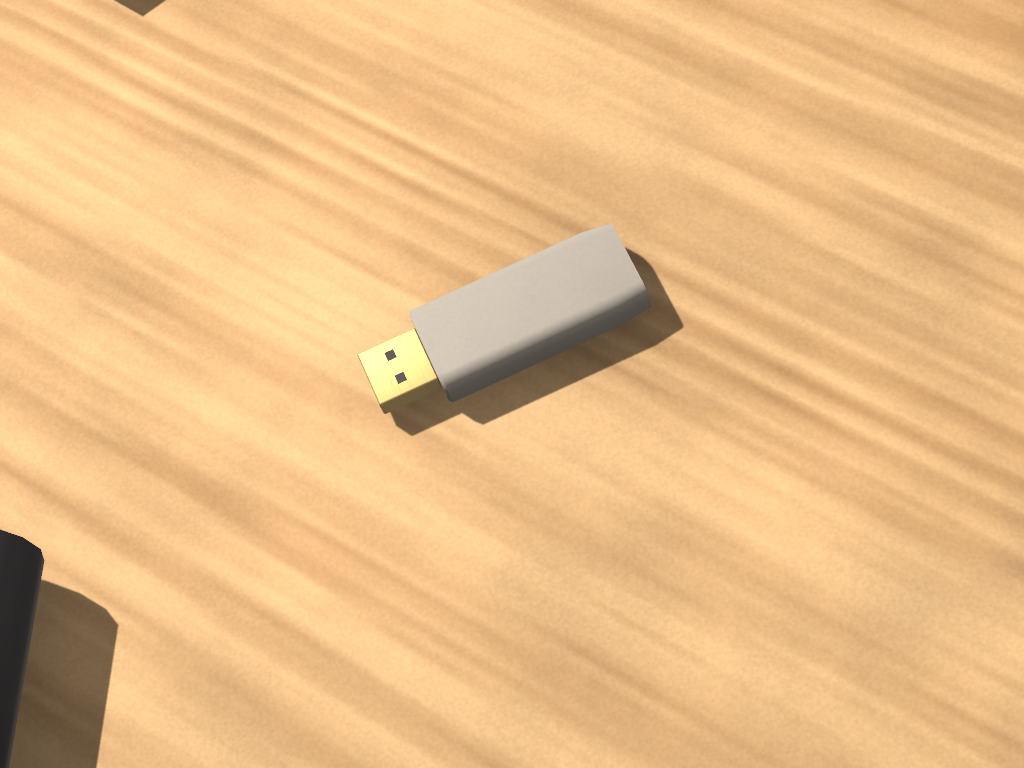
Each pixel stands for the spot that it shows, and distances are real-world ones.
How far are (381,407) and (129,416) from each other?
0.051 m

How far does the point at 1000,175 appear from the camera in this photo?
41.0 centimetres

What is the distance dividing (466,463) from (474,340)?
0.023m

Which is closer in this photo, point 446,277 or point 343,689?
point 343,689

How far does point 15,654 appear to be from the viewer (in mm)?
384

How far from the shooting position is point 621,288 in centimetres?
40.3

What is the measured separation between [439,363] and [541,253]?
2.9 cm

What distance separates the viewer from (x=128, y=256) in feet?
1.424

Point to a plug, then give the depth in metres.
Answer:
(509, 320), 0.403 metres

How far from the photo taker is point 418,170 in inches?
17.00

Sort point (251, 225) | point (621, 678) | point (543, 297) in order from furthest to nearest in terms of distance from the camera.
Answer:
point (251, 225) > point (543, 297) > point (621, 678)

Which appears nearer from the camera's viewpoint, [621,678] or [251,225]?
[621,678]

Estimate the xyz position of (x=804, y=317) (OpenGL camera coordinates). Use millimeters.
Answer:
(54, 12, -404)

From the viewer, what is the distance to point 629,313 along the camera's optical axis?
405 mm

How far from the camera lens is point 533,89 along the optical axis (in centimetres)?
43.6

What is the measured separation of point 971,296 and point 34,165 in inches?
7.50

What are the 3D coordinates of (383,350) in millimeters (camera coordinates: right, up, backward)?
(-24, 6, -408)

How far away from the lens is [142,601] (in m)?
0.401
